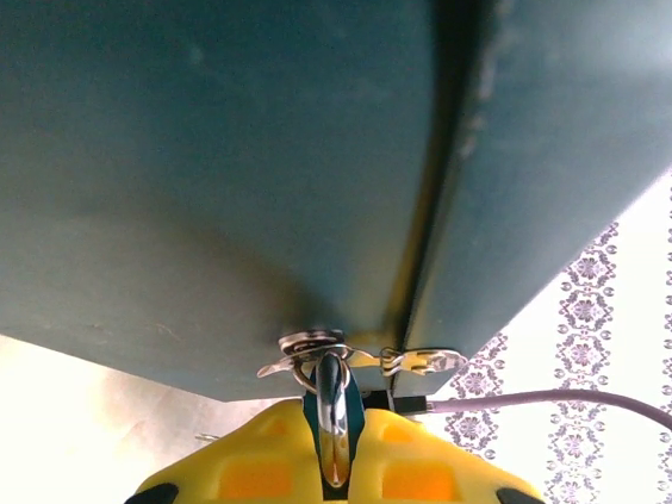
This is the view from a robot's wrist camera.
Prompt: What's the z-distance of the spot at pixel [353, 250] from the camera in millimeters? Return JSON.
Response: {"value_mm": 64}

Prompt: Need the farther of the spot at pixel [517, 353] and the padlock at [334, 428] from the camera. Return JSON.
Response: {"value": "spot at pixel [517, 353]"}

Prompt: Is it the spot at pixel [312, 409] or the spot at pixel [663, 182] that's farther from the camera? Return JSON.
Response: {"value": "spot at pixel [663, 182]"}

